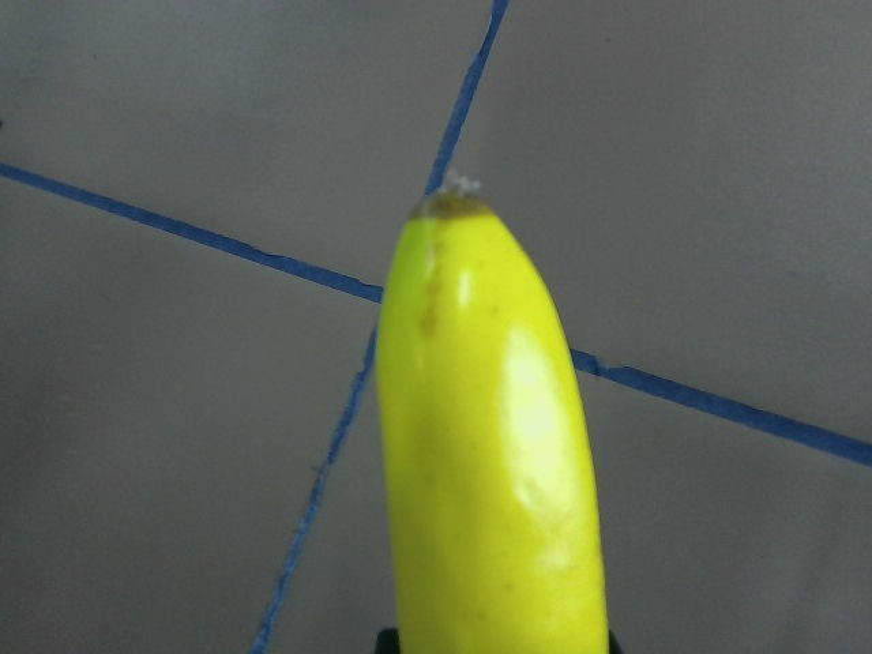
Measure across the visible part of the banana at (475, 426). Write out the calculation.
Real size ≈ 3.7 cm
Edge pixels: (383, 435), (584, 417)
Size in pixels = √((584 - 383)² + (435 - 417)²) = 202 px
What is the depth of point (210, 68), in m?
0.463
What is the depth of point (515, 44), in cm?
39.0
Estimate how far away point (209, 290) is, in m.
0.423
